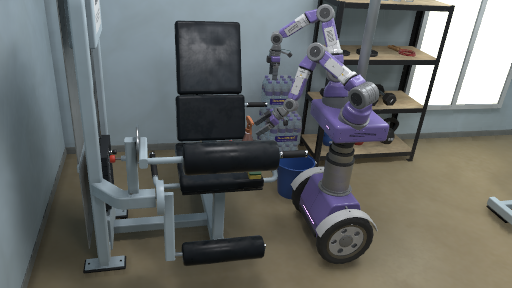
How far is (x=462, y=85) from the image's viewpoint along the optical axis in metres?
3.979

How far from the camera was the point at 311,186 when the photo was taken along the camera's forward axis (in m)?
2.668

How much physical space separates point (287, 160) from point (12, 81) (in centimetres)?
182.7

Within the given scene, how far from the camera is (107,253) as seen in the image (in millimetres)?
2315

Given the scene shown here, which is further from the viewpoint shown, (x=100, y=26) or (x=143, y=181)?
(x=143, y=181)

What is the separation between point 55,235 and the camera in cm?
257.1

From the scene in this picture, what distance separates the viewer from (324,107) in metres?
2.372

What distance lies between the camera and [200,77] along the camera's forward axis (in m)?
2.504

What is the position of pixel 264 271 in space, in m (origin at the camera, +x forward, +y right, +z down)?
(2.436, 0.048, 0.715)

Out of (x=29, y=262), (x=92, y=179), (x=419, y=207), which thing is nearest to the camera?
(x=92, y=179)

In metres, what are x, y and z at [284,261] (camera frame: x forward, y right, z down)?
(2.519, 0.165, 0.682)

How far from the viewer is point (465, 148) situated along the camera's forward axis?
4045 mm

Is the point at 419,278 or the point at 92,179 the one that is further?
the point at 419,278

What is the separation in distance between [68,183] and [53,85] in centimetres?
70.1

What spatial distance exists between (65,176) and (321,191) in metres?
1.853

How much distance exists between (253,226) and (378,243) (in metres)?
0.793

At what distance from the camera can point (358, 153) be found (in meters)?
3.577

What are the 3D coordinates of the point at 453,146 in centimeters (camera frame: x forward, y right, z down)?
(406.5, 184.8, 2.3)

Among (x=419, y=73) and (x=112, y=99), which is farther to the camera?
(x=419, y=73)

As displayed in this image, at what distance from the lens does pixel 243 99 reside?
255.5 centimetres

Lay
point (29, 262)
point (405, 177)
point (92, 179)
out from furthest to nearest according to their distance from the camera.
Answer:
point (405, 177) > point (29, 262) > point (92, 179)

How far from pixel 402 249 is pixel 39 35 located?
2.632 metres

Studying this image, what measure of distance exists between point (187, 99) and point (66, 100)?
1266 millimetres
